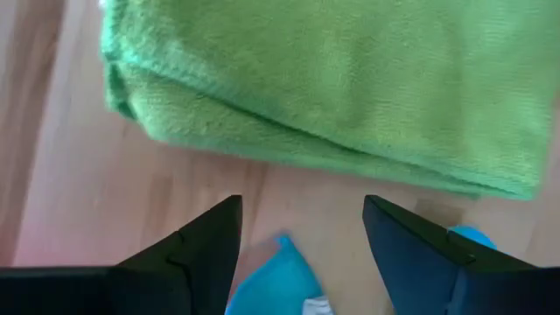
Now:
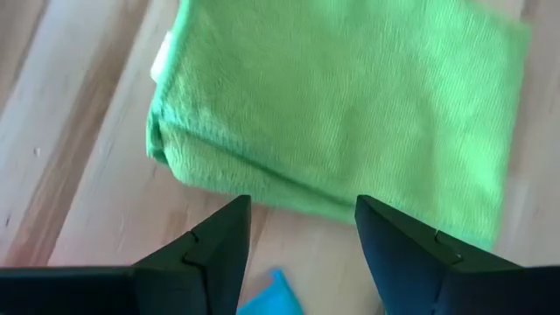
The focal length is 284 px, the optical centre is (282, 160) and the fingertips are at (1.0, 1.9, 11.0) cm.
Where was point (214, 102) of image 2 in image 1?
[186, 34]
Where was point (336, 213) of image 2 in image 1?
[349, 165]
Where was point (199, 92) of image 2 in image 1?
[164, 20]
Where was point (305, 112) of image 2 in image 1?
[305, 45]
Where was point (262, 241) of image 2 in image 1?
[264, 201]
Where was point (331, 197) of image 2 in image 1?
[343, 147]
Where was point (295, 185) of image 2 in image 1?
[298, 133]
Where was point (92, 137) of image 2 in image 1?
[41, 94]
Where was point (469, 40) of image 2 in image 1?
out of view
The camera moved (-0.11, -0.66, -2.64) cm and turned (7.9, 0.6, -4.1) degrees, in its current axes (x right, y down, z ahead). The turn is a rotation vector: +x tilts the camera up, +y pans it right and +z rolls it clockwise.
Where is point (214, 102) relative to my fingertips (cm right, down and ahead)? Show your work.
In image 1: (186, 34)
Lens distortion: small
Corrected for the turn = (186, 34) rotated by (-7.9, -0.6, 4.1) degrees = (195, 72)
Disparity in y = 72 - 102 = -30 px
Pixels from centre = 72 - 160 = -88 px
Depth = (focal length · move down - pixels from centre · move ahead) / disparity = (284 · (-0.66) - (-88) · (-2.64)) / (-30) = (-187.44 - 232.32) / (-30) = -419.76 / (-30) = 14.0 cm
Right of the camera = (x - centre x) · depth / focal length = (214 - 282) · 14.0 / 284 = -3.4 cm
Down from the camera = (y - centre y) · depth / focal length = (102 - 160) · 14.0 / 284 = -2.9 cm
Offset = (right, down, depth) - fingertips = (-3.4, -2.9, 14.0) - (1.0, 1.9, 11.0) = (-4.4, -4.8, 3.0) cm
Is that point where the fingertips would close? no
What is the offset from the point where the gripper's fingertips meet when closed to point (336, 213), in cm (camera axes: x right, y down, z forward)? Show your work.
In image 1: (349, 165)
Lens distortion: small
Corrected for the turn = (349, 165) rotated by (-7.9, -0.6, 4.1) degrees = (345, 209)
Disparity in x = 345 - 336 = 9 px, too small to triangulate
Depth by eye ≈ 16.5 cm
Right of the camera = (x - centre x) · depth / focal length = (336 - 282) · 16.5 / 284 = 3.1 cm
Down from the camera = (y - centre y) · depth / focal length = (213 - 160) · 16.5 / 284 = 3.1 cm
Offset = (right, down, depth) - fingertips = (3.1, 3.1, 16.5) - (1.0, 1.9, 11.0) = (2.1, 1.2, 5.5) cm
Is that point where the fingertips would close? no
